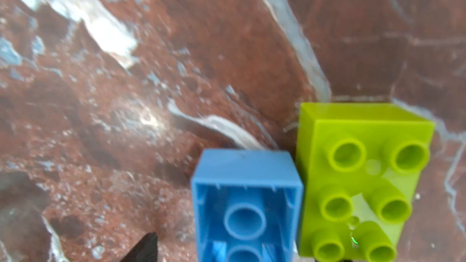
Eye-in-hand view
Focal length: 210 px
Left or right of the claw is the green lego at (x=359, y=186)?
right

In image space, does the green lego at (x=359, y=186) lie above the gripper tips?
yes

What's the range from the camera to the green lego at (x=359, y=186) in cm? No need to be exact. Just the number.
6

